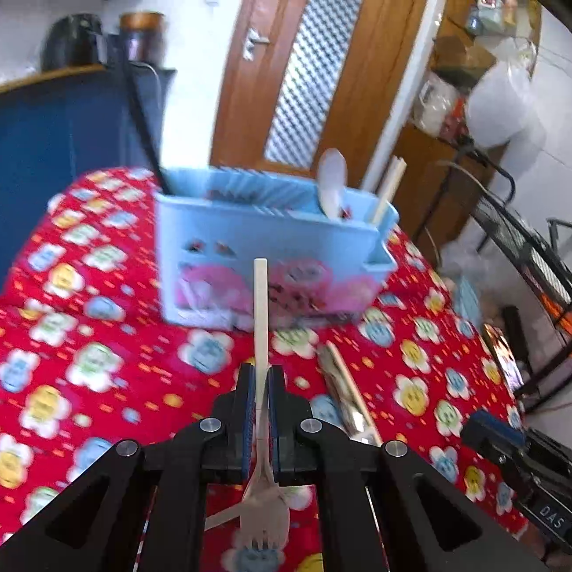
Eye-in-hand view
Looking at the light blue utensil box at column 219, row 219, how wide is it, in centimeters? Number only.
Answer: 12.4
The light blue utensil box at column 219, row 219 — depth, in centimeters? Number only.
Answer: 14.9
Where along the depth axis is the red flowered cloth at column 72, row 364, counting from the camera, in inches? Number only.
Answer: 6.3
